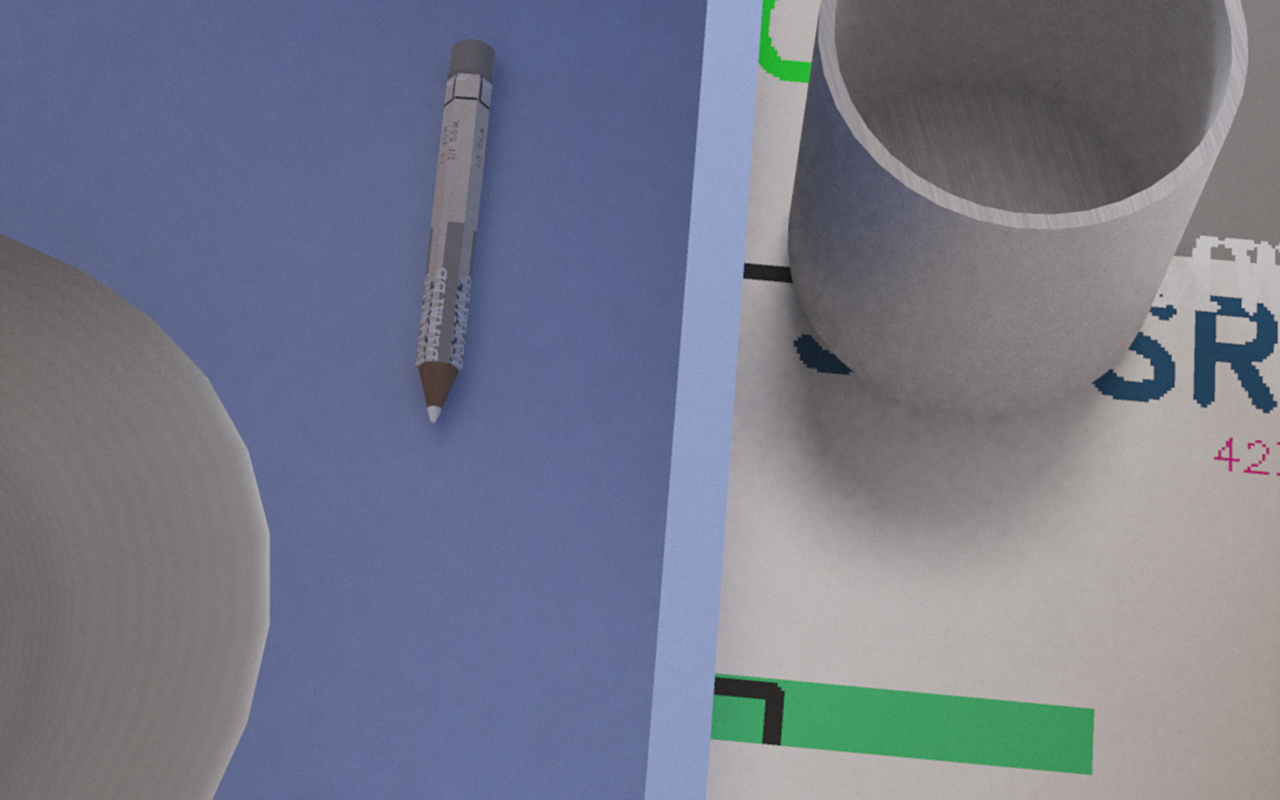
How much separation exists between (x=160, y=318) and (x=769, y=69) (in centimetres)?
14.4

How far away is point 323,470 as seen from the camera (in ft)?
1.958

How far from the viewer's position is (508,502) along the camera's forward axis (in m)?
0.595

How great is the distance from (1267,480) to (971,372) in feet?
0.229

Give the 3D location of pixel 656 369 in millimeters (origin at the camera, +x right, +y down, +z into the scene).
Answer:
(3, -6, 607)

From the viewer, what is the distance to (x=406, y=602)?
586 millimetres

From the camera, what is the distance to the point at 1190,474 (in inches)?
23.73

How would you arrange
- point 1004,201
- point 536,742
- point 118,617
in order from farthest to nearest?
point 1004,201
point 536,742
point 118,617

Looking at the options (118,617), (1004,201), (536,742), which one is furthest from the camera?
(1004,201)

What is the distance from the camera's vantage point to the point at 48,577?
1.544 feet

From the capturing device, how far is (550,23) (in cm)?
63.8

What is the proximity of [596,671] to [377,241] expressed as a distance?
107 millimetres

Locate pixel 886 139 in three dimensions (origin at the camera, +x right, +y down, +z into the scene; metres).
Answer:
(0.054, -0.057, 0.627)

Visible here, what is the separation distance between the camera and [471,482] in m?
0.596

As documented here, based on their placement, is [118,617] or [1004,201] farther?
[1004,201]

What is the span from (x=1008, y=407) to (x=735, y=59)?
178mm

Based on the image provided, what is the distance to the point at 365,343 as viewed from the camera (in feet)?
1.994

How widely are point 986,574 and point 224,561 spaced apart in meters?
0.190

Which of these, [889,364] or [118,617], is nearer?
[118,617]

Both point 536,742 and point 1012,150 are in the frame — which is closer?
point 536,742

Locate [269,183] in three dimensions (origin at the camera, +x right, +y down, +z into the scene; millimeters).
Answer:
(-80, -47, 622)

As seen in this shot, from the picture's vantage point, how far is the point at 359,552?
0.590 m

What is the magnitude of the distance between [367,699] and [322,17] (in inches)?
6.18
